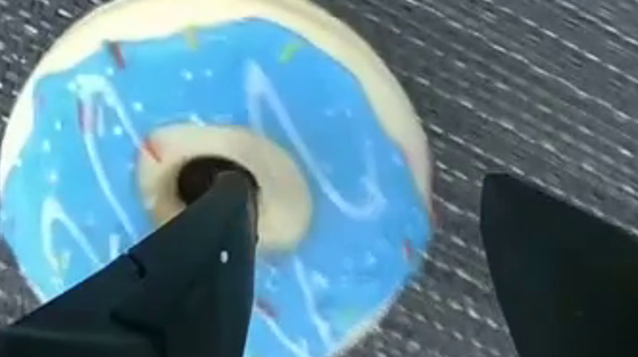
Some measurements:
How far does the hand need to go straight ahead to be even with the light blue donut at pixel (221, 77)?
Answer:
0.9 centimetres
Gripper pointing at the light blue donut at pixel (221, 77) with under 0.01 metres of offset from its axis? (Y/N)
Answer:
N
